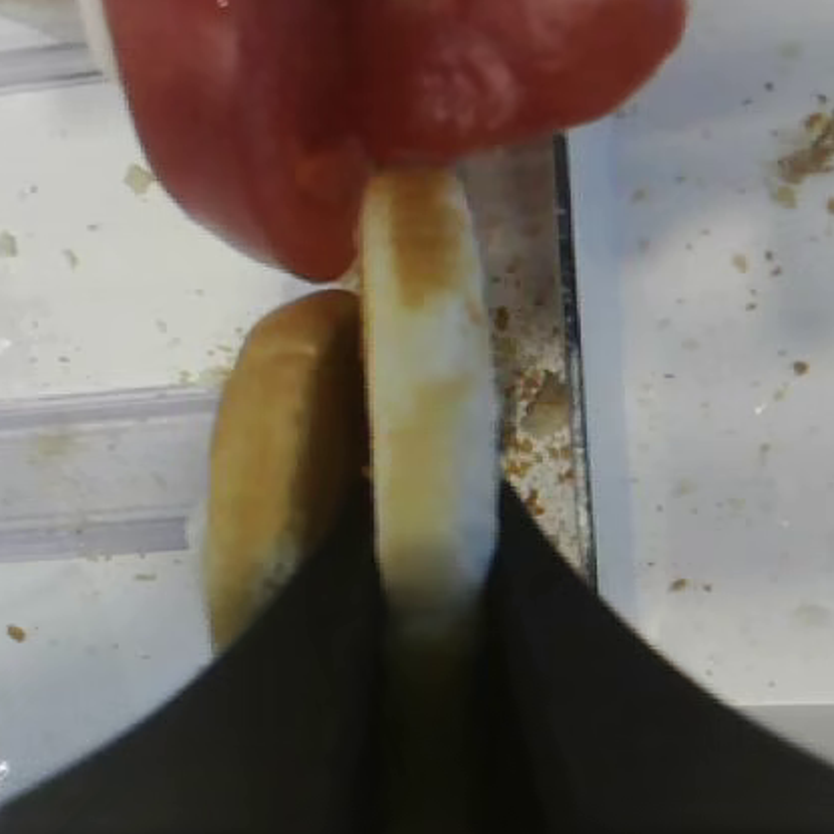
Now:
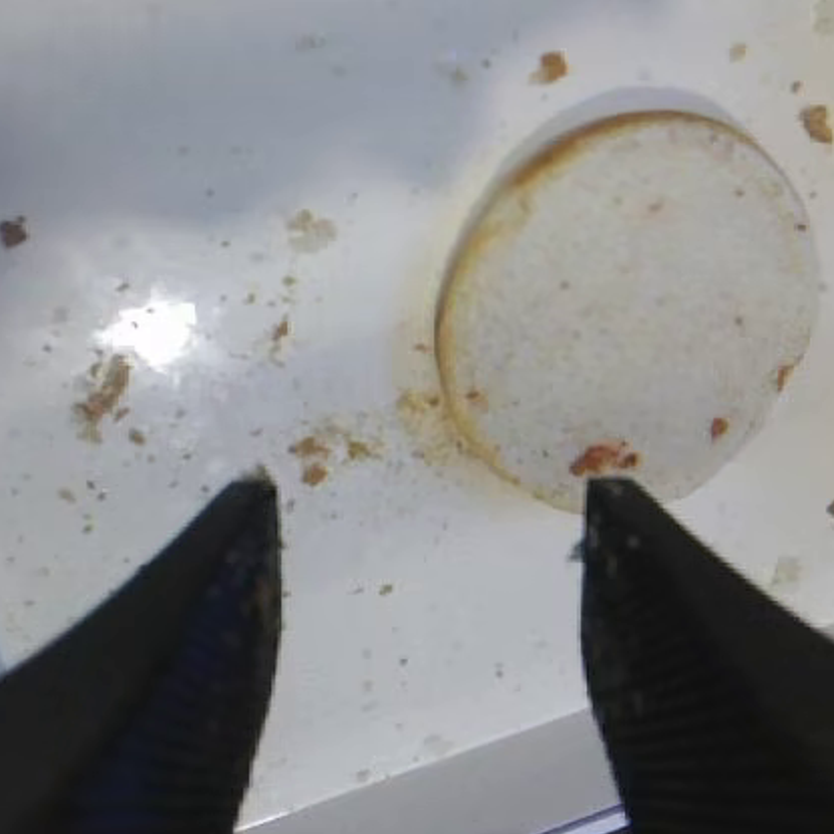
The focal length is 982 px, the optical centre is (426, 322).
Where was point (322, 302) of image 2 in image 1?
out of view
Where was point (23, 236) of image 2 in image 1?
out of view
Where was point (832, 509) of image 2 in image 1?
out of view
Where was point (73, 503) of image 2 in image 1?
[743, 272]
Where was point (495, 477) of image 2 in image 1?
out of view
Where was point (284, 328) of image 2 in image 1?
out of view
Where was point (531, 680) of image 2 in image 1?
out of view
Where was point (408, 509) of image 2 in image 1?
out of view
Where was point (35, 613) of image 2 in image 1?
[671, 390]
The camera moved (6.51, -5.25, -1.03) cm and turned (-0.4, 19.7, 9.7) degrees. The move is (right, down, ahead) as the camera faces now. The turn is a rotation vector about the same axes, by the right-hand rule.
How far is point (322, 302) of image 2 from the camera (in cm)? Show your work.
Same point in image 1: out of view, so can't triangulate
Depth: about 20.7 cm
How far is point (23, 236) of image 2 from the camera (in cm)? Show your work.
Same point in image 1: out of view, so can't triangulate
Depth: about 18.7 cm
